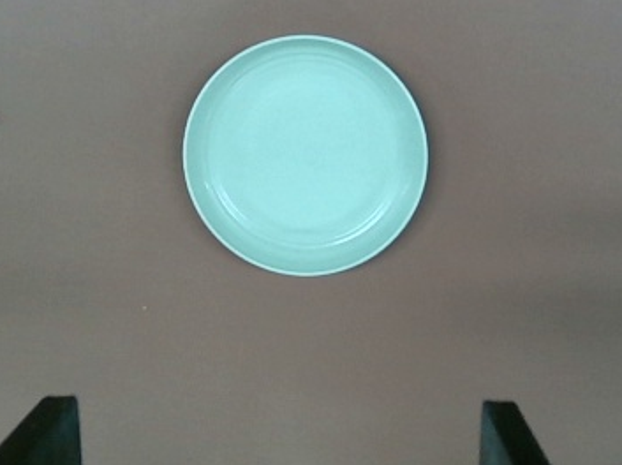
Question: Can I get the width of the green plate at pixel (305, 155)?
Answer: 0.198 m

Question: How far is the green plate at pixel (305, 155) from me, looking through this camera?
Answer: 0.573 m

